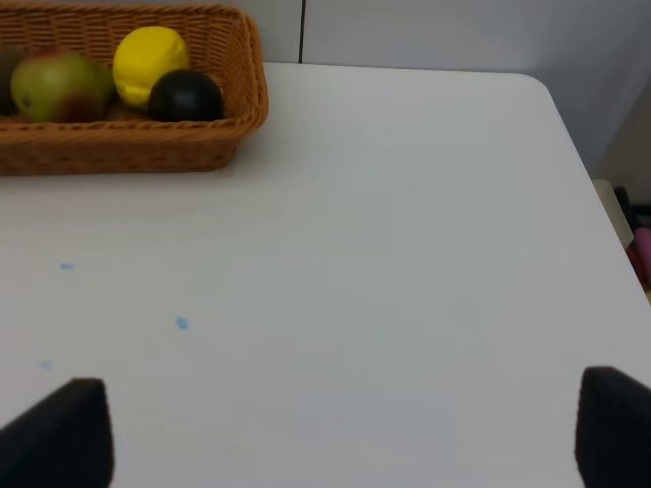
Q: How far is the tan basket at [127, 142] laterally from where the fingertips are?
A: Left by 15.7 cm
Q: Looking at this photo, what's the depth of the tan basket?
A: 47.9 cm
